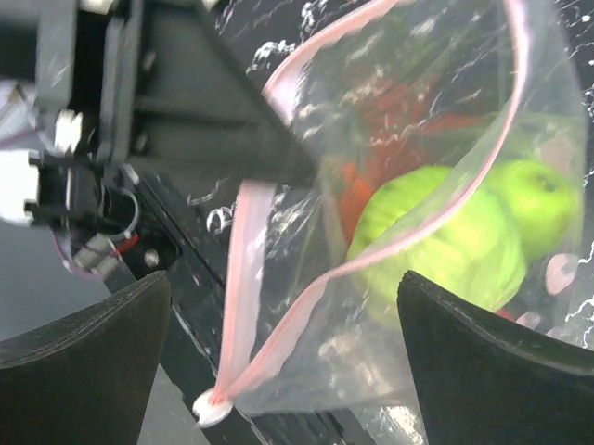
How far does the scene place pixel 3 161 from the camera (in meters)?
0.373

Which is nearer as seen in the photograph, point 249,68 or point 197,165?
point 197,165

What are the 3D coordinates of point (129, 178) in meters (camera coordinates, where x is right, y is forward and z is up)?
(-0.228, 0.543, 0.060)

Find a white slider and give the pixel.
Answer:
(211, 409)

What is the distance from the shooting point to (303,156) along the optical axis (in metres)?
0.172

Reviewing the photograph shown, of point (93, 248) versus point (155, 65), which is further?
point (93, 248)

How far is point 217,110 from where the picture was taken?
0.156 metres

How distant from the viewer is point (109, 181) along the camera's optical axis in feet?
1.770

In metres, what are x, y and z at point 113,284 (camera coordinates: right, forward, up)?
(-0.240, 0.518, -0.081)

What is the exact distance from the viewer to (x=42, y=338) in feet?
0.270

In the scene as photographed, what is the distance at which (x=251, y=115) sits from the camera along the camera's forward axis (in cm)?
16.1

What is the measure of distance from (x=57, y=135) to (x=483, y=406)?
139 mm

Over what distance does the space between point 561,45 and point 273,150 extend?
39.8cm

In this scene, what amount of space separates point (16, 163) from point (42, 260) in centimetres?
23.4

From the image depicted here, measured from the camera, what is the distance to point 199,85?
153 mm

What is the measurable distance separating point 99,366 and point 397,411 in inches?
14.54

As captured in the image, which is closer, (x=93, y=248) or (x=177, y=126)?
(x=177, y=126)

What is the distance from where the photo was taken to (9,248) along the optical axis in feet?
1.918
